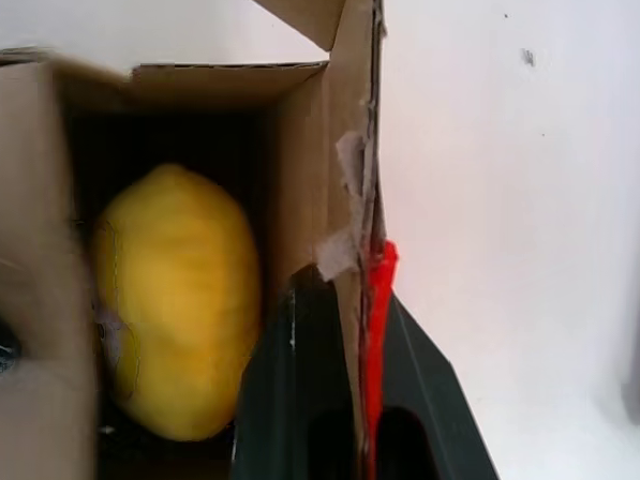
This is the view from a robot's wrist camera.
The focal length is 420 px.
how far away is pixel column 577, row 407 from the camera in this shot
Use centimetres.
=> 21.7 centimetres
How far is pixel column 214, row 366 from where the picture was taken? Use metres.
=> 0.097 metres
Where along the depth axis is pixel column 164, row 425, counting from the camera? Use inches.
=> 3.9 inches
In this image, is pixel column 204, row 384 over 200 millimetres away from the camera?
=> no
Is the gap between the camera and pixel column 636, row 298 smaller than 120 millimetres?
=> no
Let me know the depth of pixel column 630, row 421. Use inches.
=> 8.5 inches
